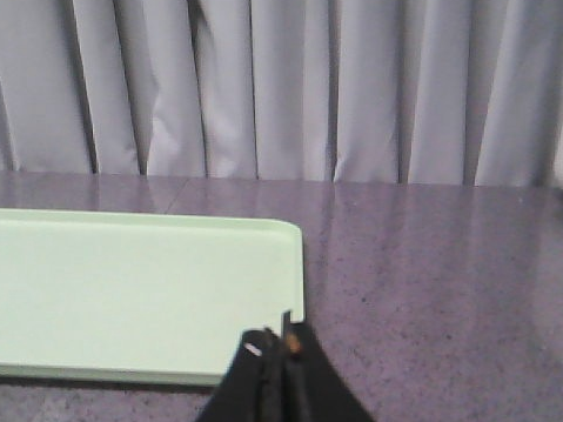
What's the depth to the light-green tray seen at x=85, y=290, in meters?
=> 0.415m
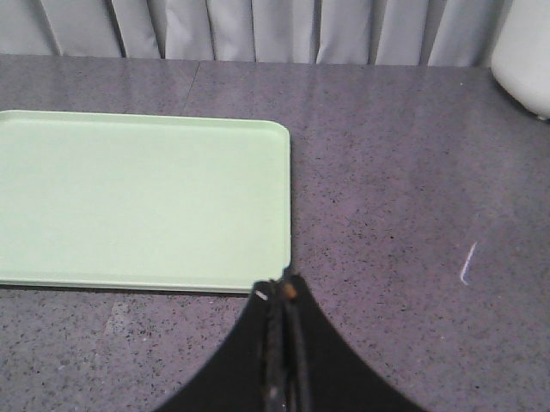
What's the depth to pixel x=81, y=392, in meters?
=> 0.278m
